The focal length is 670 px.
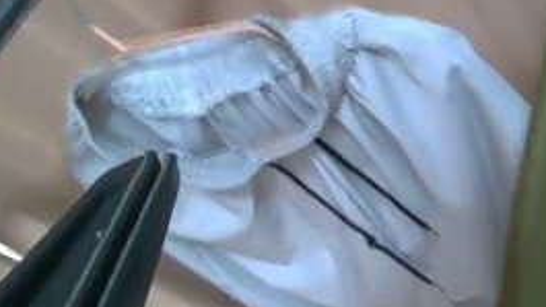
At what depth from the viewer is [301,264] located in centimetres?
72.7

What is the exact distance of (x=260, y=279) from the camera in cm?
75.8

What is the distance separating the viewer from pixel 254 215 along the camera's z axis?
645 millimetres

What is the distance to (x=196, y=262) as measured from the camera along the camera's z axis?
72.9 centimetres

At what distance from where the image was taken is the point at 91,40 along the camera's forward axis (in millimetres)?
619

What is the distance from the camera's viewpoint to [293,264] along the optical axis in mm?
730
